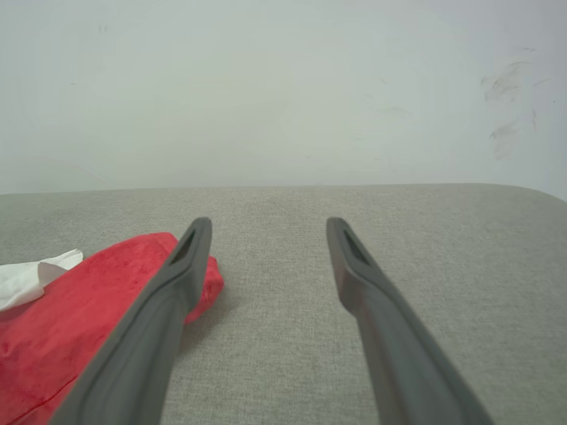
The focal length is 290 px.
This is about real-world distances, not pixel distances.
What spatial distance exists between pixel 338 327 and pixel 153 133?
1.900 feet

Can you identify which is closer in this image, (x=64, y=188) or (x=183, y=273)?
(x=183, y=273)

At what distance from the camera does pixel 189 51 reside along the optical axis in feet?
1.75

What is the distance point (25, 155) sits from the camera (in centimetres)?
66.6

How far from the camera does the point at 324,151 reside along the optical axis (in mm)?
614

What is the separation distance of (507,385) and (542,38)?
59.3 centimetres

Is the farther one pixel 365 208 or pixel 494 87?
pixel 494 87

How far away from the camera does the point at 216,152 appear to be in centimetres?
63.0

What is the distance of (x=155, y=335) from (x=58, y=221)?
0.42 meters

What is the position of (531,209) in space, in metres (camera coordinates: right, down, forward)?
(0.310, -0.004, 0.367)

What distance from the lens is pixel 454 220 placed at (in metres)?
0.34

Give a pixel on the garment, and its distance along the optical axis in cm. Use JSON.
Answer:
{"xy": [37, 331], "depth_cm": 16.6}

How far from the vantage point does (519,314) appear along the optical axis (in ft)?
0.75

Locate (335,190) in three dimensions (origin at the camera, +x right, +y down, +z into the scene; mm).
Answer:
(76, -32, 424)

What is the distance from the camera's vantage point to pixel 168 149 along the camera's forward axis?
0.63m

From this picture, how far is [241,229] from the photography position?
13.07 inches

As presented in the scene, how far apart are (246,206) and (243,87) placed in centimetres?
29.7

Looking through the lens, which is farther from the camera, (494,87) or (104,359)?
(494,87)
